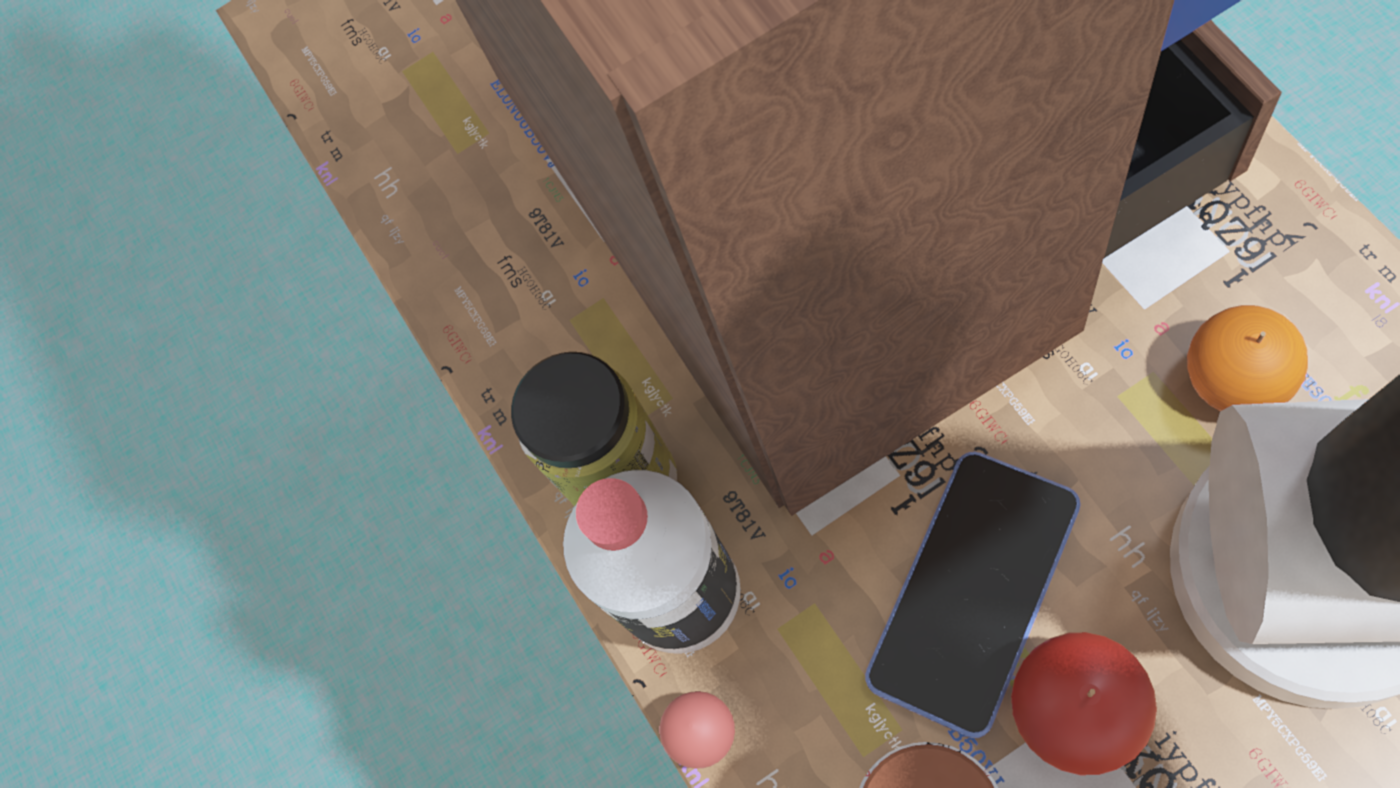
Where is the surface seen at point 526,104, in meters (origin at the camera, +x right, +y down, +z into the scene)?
(-0.098, -0.164, 0.744)

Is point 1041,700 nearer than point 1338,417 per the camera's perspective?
No

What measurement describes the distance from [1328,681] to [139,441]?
163.9 cm

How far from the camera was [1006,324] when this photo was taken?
0.671 meters

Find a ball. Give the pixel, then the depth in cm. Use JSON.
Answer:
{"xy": [697, 729], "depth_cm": 67.4}

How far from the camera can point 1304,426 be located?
56.9 cm

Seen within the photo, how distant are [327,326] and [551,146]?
119.7cm

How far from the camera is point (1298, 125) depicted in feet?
5.670

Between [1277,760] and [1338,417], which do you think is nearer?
[1338,417]

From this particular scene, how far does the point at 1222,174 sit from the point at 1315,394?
0.133 metres

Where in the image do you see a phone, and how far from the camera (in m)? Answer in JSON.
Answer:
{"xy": [973, 594], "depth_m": 0.706}

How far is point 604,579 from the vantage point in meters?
0.608

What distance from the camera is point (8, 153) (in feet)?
6.800

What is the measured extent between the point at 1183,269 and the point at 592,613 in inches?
15.50

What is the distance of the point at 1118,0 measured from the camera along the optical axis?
0.449 metres

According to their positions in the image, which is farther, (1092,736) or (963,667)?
(963,667)

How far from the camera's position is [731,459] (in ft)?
2.505

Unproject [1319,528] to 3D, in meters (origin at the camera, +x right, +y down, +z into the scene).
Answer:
(0.256, 0.056, 0.542)

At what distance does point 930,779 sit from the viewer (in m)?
0.556
